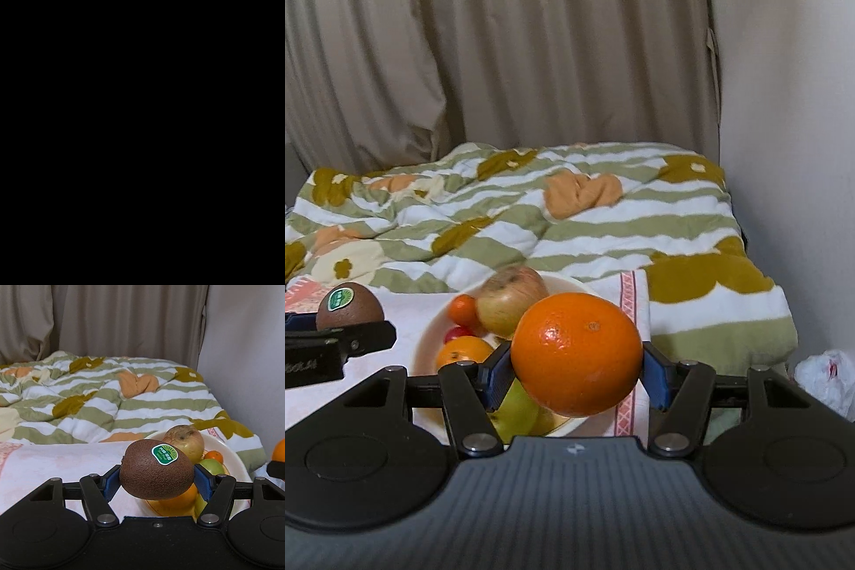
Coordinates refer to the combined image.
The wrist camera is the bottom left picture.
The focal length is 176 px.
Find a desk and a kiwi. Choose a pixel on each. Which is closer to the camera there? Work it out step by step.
Desk: pixel (64, 464), depth ≈ 27.3 cm
Kiwi: pixel (156, 473), depth ≈ 12.1 cm
Depths: 12.1 < 27.3
Closer to the camera: kiwi
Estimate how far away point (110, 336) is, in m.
1.157
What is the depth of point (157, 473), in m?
0.121
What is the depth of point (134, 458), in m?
0.127
